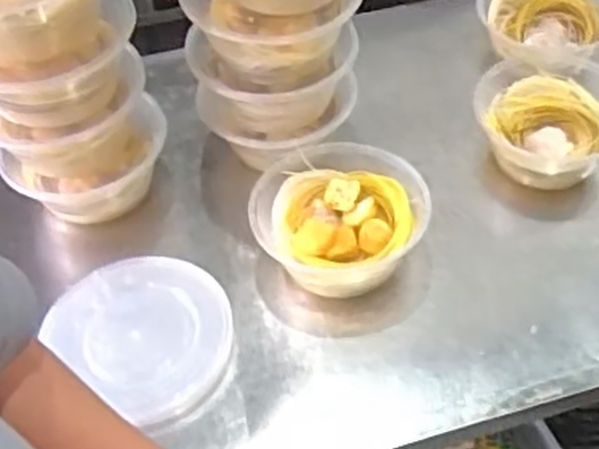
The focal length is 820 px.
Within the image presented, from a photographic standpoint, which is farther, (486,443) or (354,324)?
(486,443)

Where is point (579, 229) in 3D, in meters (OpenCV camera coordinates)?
(0.297, 0.005, 0.856)

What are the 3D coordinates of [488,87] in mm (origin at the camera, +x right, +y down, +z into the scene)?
(213, -154, 912)

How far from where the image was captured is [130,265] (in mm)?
815

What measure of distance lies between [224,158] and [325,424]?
1.291ft

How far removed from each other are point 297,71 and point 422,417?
1.151 feet

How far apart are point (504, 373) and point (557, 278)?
0.131 meters

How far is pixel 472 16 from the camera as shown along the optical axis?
1072mm

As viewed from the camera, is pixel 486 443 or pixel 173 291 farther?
pixel 486 443

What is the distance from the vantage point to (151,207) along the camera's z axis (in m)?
0.893

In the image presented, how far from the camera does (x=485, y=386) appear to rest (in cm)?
72.5

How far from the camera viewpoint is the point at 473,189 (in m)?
0.898

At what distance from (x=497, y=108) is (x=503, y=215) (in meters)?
0.128

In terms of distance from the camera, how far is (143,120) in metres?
0.880

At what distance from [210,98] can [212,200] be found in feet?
0.402

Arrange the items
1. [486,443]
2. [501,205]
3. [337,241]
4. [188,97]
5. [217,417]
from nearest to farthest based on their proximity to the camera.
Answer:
[217,417]
[337,241]
[501,205]
[188,97]
[486,443]

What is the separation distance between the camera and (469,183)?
0.901 metres

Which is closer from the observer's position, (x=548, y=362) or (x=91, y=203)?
(x=548, y=362)

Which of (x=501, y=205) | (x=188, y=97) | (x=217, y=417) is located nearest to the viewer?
(x=217, y=417)

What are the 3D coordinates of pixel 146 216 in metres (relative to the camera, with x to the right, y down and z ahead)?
(-0.164, -0.009, 0.892)

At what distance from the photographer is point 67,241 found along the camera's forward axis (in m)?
0.880

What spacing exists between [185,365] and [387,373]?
0.185 m

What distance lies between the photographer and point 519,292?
79.8 centimetres
